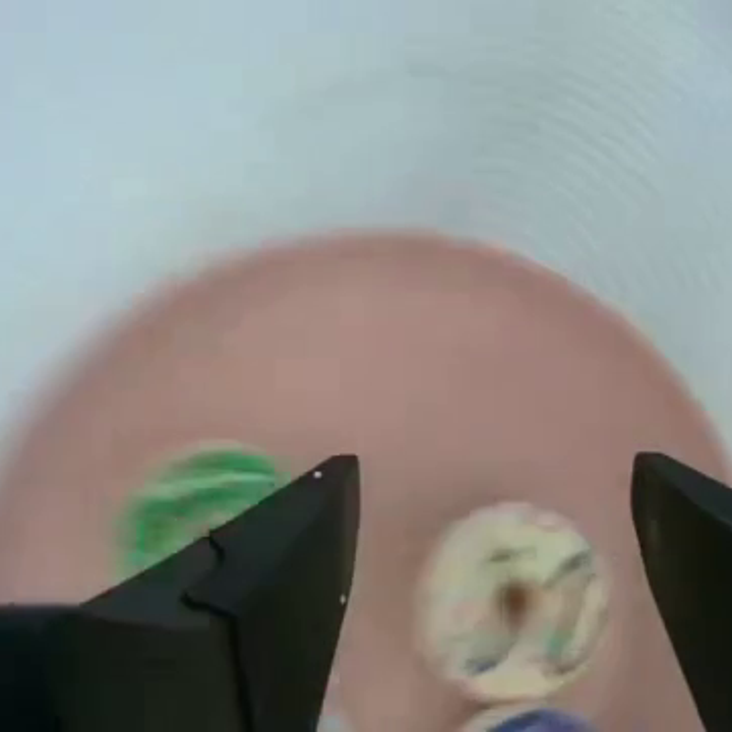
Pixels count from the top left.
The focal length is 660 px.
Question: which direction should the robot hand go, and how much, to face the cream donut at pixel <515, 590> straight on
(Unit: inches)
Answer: right 0.3 inches / down 2.2 inches

